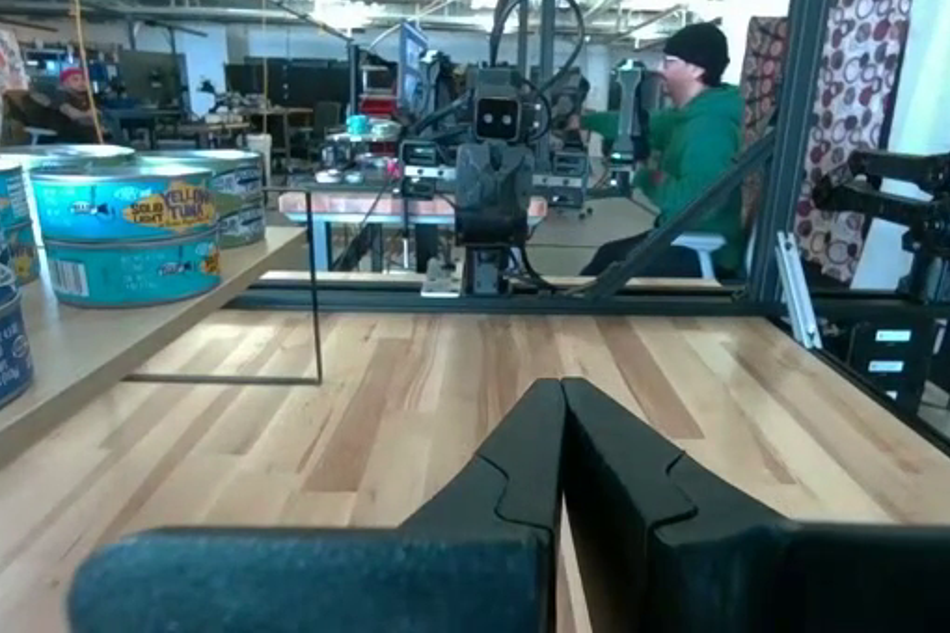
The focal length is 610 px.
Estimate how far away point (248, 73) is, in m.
3.940
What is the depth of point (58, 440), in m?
0.456
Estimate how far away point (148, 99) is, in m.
3.968
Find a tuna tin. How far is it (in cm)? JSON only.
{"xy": [161, 270], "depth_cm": 31.7}
